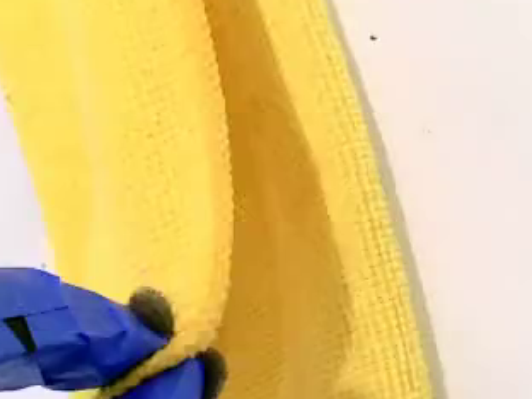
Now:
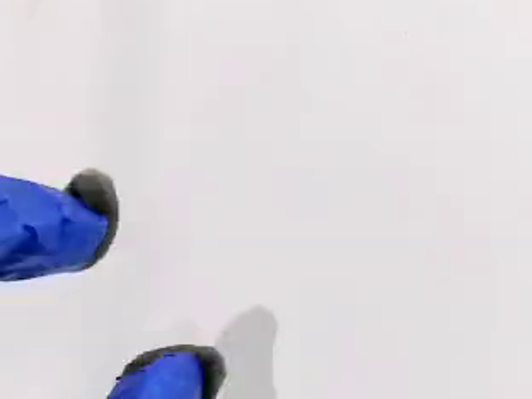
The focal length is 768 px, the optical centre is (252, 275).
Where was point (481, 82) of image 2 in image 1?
out of view
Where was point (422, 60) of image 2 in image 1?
out of view
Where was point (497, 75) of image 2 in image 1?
out of view
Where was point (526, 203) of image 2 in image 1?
out of view
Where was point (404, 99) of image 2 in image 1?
out of view
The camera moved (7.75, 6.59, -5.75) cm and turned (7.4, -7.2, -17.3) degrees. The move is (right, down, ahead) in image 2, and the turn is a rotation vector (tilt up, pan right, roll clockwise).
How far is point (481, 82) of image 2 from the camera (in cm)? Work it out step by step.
Same point in image 1: out of view, so can't triangulate
Estimated depth: about 13.7 cm
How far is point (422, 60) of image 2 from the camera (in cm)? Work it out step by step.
Same point in image 1: out of view, so can't triangulate
Estimated depth: about 14.7 cm
